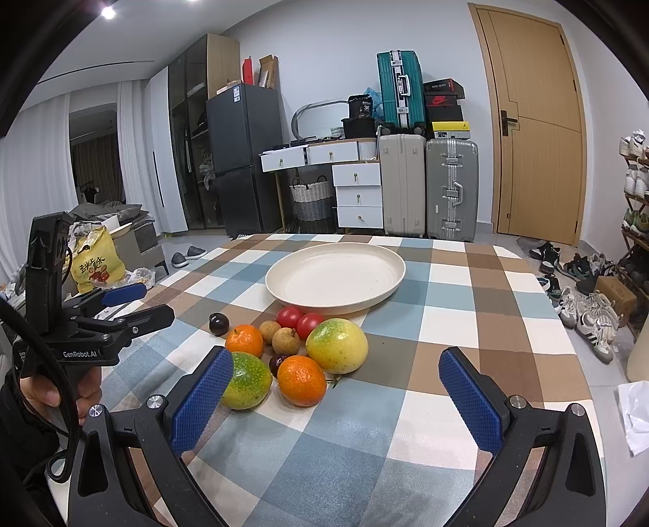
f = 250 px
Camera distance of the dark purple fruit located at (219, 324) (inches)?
11.2
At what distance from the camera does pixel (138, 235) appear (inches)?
54.6
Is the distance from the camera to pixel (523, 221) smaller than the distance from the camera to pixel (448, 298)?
no
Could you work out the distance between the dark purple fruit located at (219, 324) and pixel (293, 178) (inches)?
86.9
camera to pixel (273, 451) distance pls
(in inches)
6.1
